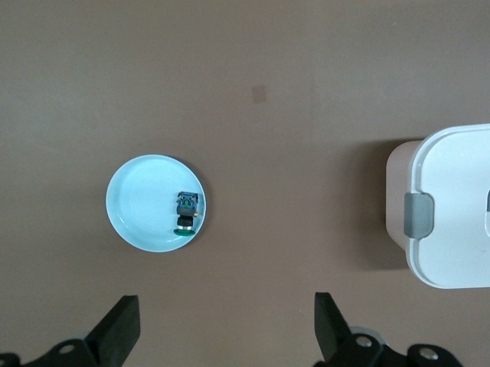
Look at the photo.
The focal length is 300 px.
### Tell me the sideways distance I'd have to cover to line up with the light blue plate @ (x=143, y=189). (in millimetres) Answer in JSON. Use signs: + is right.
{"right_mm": -185}

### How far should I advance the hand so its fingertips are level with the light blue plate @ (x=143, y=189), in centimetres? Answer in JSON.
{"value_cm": 39.5}

